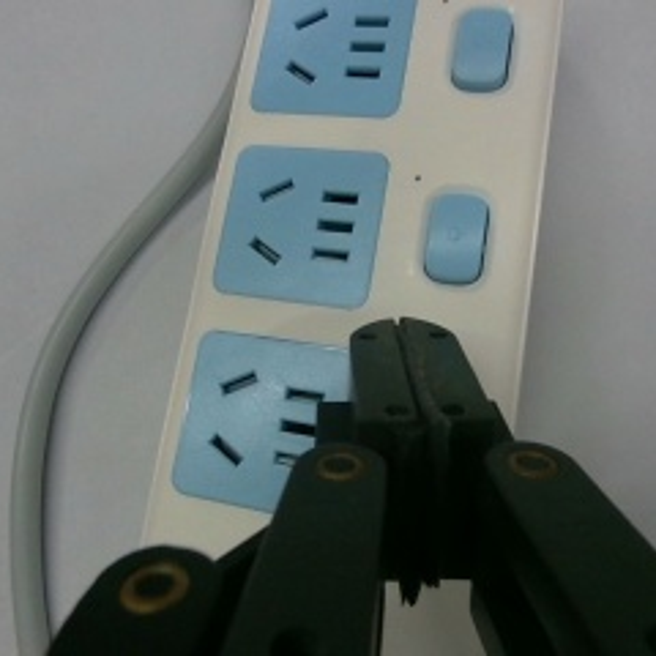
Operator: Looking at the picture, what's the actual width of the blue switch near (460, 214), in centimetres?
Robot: Edge to edge, the blue switch near (460, 214) spans 1.1 cm.
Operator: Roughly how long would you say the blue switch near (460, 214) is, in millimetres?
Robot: The true length of the blue switch near (460, 214), not its pixel size, is 18 mm.
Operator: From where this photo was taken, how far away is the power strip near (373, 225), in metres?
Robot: From the lens, the power strip near (373, 225) is about 0.123 m away.
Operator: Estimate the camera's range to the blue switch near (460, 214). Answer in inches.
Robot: From the viewpoint of this photo, the blue switch near (460, 214) is 4.6 in away.
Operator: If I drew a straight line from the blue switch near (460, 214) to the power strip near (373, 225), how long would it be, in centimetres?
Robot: A string stretched from the blue switch near (460, 214) to the power strip near (373, 225) would measure 1.8 cm.
